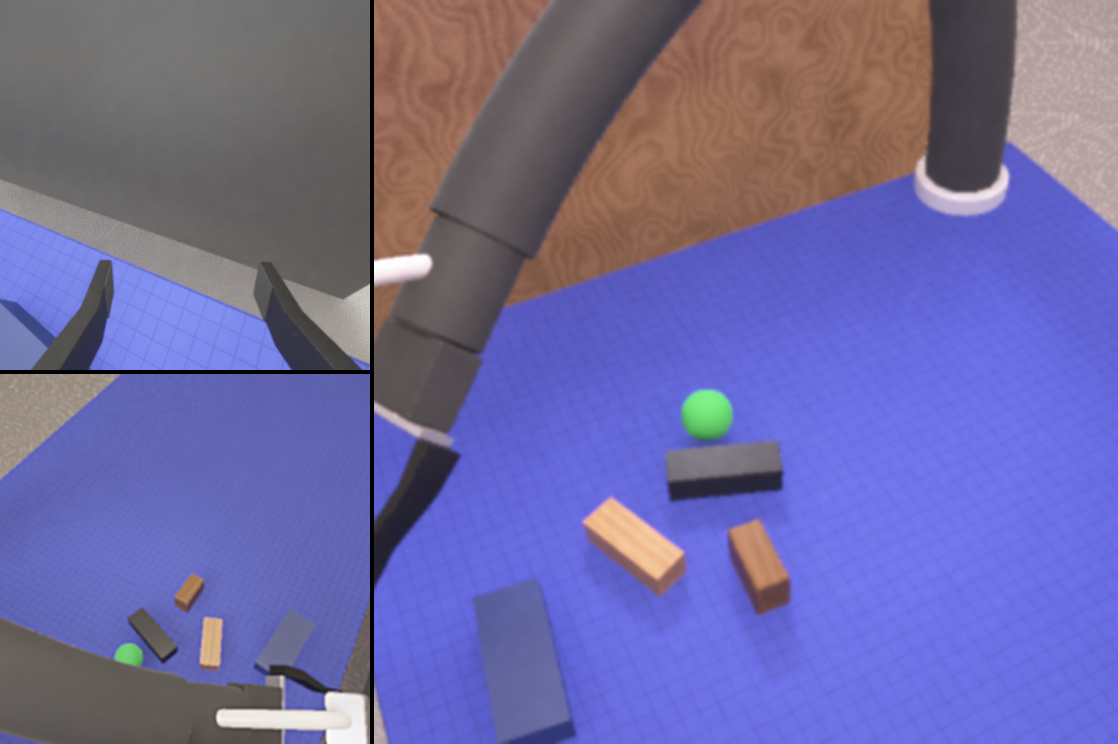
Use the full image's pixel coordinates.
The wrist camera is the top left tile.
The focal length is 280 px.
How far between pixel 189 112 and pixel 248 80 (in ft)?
0.38

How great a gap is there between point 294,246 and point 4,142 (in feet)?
3.22

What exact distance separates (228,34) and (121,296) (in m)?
0.28

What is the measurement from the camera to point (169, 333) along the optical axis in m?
0.19

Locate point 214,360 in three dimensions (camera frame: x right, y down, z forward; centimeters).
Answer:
(1.8, 10.8, 17.6)

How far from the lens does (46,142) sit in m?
0.78

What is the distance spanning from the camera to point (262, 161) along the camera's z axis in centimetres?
48.0

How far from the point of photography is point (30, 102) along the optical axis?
0.60 m

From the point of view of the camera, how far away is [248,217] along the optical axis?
69.8cm

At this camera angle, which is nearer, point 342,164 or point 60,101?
point 342,164

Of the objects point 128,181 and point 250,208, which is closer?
point 250,208

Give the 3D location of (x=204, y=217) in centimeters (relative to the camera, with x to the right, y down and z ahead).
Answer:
(5.5, 9.0, 81.4)

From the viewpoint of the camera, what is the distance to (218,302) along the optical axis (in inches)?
7.59

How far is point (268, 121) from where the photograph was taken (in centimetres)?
39.5

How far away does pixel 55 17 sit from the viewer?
36.1 centimetres

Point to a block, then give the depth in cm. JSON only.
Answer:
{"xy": [6, 347], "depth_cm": 17.7}

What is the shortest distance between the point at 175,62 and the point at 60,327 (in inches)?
12.51
